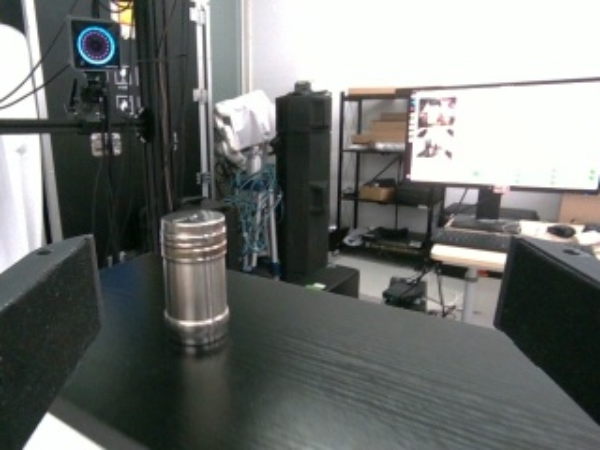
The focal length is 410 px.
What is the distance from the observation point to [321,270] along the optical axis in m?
1.937

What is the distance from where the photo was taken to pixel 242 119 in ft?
9.260

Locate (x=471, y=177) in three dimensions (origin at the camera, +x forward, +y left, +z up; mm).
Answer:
(1535, -615, 173)

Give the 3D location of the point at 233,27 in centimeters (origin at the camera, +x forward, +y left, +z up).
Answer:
(335.1, 56.1, 165.6)

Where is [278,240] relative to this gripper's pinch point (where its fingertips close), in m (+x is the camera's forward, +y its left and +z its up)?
(2.547, 0.145, -0.095)

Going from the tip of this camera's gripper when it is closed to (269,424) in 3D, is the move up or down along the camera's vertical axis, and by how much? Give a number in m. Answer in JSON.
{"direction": "down", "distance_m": 0.086}

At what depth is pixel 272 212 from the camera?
251.5cm

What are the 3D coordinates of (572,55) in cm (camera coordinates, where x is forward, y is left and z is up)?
(252.4, -158.0, 99.1)

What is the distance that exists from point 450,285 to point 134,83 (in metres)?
2.219

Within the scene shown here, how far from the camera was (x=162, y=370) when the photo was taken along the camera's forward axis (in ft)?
0.749

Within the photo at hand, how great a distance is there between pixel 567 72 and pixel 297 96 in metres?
1.602

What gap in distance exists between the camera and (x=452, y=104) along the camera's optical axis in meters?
1.515

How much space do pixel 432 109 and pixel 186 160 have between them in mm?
1499

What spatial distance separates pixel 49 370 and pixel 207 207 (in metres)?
2.131

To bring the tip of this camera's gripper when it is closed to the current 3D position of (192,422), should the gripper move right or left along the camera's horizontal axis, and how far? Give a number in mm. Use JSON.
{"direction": "left", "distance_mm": 49}

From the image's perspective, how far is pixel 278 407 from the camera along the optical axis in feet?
0.663

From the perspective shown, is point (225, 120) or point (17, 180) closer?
point (17, 180)

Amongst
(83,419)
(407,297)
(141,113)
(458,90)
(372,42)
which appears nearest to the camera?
(83,419)

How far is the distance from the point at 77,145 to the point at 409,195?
7.166 feet

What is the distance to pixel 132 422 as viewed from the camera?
0.184 metres

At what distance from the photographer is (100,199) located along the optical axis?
195.7 cm

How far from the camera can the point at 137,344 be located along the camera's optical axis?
0.835 feet

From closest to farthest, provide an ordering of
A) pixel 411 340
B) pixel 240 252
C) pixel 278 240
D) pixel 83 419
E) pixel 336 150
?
pixel 83 419, pixel 411 340, pixel 240 252, pixel 278 240, pixel 336 150

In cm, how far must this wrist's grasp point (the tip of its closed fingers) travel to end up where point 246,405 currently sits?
12.5

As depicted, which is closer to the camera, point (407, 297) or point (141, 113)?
point (141, 113)

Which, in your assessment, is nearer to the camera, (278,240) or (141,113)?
(141,113)

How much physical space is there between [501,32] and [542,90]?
1.565m
